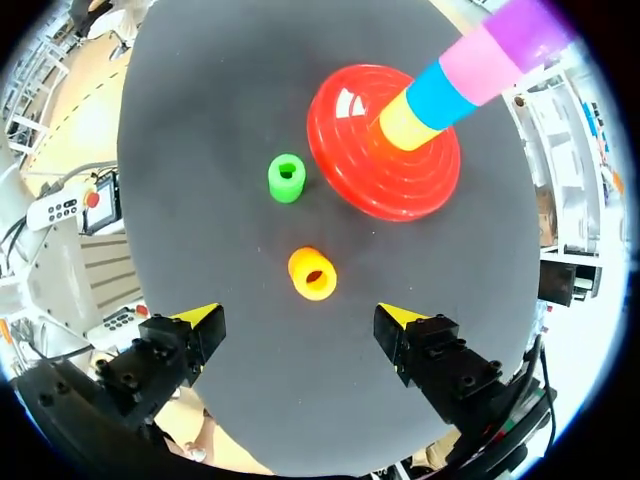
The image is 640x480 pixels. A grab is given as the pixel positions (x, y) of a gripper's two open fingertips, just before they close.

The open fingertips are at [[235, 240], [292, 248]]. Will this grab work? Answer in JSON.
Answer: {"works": false, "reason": "finger_hits_object"}

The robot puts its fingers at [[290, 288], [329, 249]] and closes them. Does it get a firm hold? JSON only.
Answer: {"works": true}

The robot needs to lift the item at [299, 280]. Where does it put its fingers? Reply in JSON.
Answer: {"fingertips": [[281, 285], [337, 252]]}

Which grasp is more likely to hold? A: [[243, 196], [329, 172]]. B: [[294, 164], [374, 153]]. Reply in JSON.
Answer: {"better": "A", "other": "finger_hits_object"}

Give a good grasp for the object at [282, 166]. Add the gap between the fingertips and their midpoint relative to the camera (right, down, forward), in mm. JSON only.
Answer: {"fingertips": [[257, 183], [315, 184]], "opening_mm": 44, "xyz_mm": [-15, -38, 156]}

